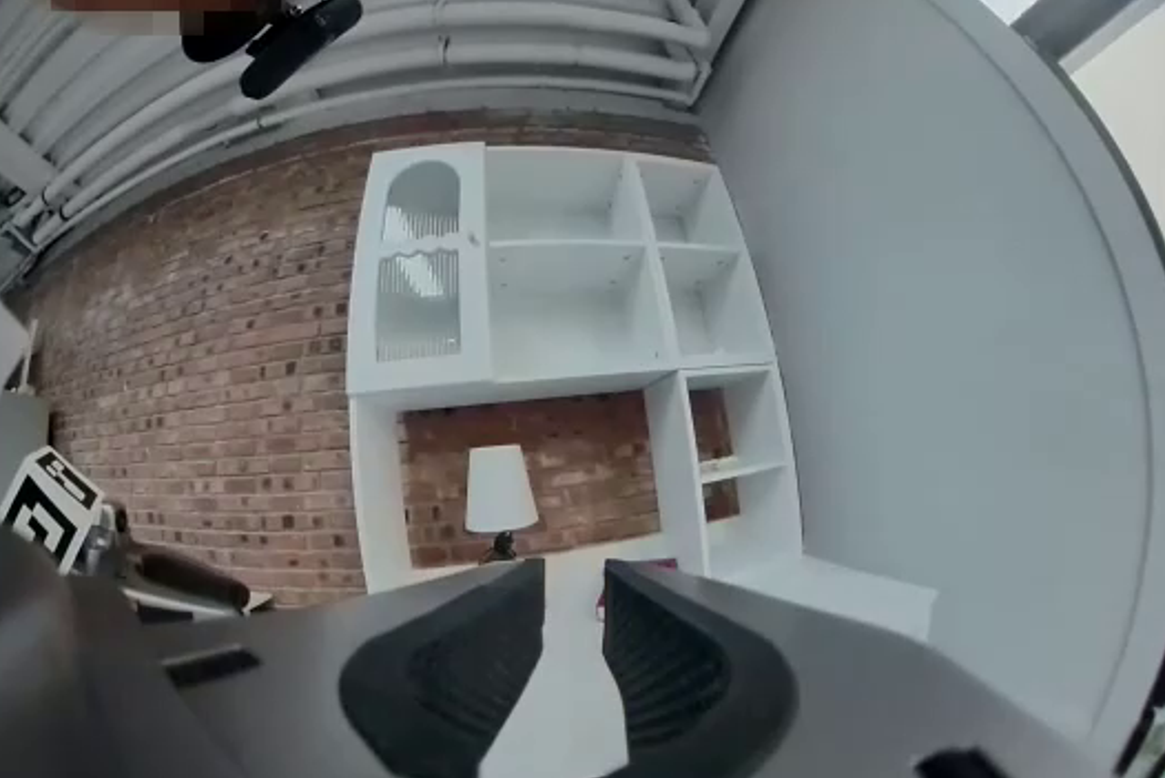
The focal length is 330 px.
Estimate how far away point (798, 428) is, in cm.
105.9
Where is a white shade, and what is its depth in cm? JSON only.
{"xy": [497, 484], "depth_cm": 67.3}
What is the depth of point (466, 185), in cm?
71.4
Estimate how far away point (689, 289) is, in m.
1.045
